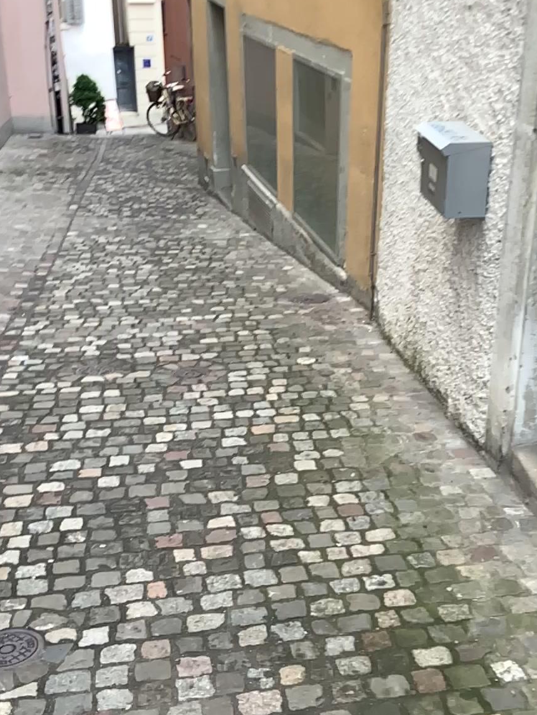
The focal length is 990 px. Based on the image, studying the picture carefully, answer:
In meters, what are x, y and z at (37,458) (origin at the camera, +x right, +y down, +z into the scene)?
(-0.90, 0.39, 3.95)

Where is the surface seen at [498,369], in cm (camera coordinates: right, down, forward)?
(86, 5, 365)

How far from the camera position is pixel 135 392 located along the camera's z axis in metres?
4.59

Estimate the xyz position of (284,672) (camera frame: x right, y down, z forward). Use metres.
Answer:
(0.04, 0.81, 2.54)

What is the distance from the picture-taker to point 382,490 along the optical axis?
357cm

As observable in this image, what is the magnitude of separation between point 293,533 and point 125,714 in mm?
1015

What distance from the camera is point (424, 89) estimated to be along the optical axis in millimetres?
4428

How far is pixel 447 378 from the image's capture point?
14.4ft

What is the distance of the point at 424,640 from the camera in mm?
2654

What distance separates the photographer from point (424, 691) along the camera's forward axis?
2.44 metres

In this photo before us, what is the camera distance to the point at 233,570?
3.07 meters

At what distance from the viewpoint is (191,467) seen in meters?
3.83

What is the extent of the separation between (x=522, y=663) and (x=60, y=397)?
2.65m

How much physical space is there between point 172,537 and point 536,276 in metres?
1.53

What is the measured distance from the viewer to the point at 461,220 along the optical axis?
3703 mm
